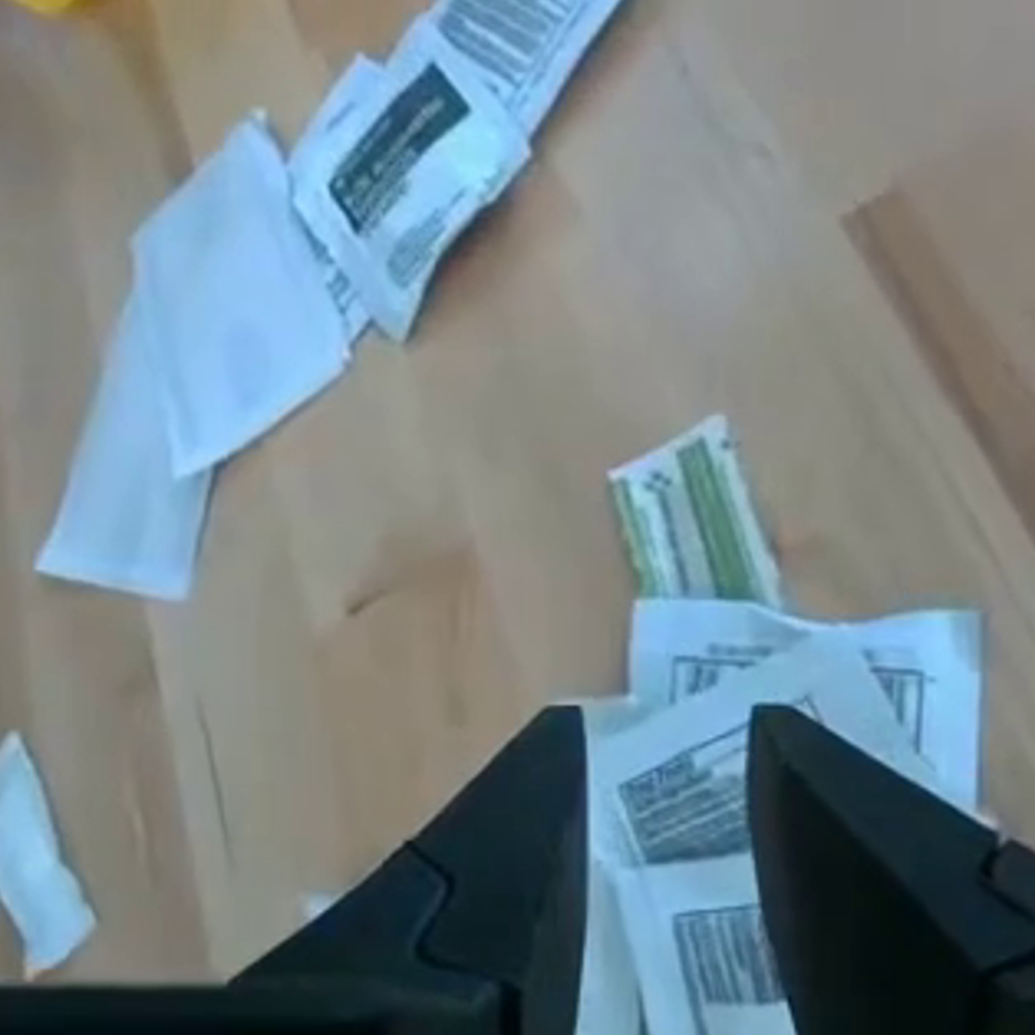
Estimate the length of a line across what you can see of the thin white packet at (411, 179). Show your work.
Actual size ≈ 5.0 cm
Edges: (338, 266), (487, 90)
Size in the image = √((487 − 338)² + (266 − 90)²) = 231 px
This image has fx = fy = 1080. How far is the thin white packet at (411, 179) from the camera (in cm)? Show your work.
Distance from the camera = focal length × actual size / size in the image = 1080 × 5.0 / 231 = 23.4 cm
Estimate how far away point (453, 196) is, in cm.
22.1
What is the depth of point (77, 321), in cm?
29.4
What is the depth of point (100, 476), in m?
0.272
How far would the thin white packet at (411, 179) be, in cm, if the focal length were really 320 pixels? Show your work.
Distance from the camera = focal length × actual size / size in the image = 320 × 5.0 / 231 = 6.9 cm
